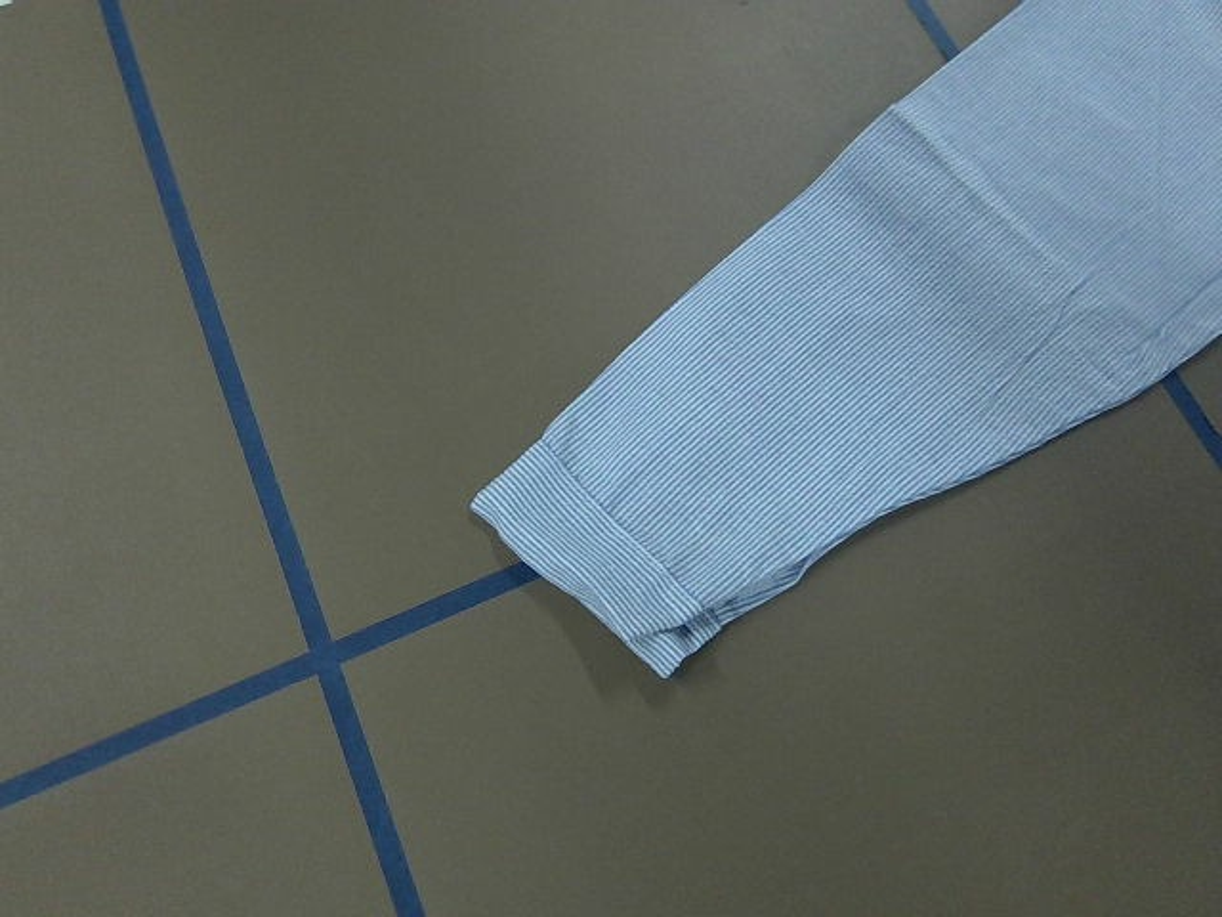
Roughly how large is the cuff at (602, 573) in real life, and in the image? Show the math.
Real size ≈ 11.1 cm
Opposite edges: (505, 472), (684, 658)
Size in pixels = √((684 − 505)² + (658 − 472)²) = 258 px
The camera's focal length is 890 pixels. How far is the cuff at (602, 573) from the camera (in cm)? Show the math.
Distance = focal length × real size ÷ size in pixels = 890 × 11.1 ÷ 258 = 38.3 cm
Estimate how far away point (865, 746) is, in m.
0.362
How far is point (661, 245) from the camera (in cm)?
43.2
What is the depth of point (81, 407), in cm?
40.4
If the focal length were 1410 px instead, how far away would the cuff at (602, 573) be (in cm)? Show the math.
Distance = focal length × real size ÷ size in pixels = 1410 × 11.1 ÷ 258 = 60.7 cm
